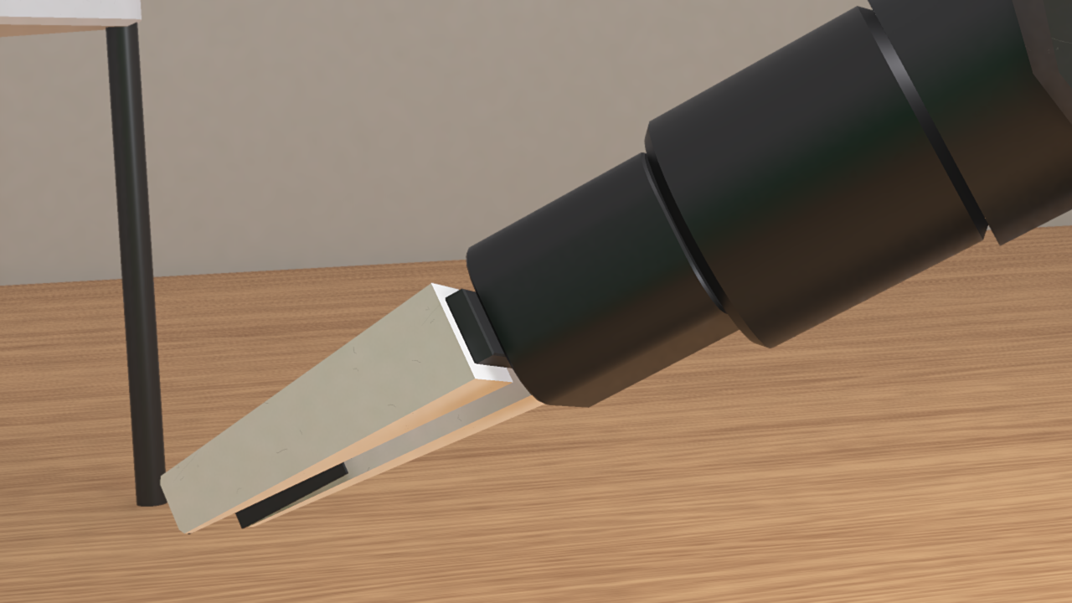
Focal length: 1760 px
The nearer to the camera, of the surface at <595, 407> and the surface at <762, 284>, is the surface at <762, 284>.
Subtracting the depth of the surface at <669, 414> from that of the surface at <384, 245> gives 1.9 m.
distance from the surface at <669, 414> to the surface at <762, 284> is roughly 1.5 m
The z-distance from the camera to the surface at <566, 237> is 0.5 m.
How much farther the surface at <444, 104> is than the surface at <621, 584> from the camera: 2.5 m.
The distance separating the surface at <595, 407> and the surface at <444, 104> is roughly 1.9 m.
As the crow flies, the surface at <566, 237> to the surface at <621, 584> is 0.9 m.
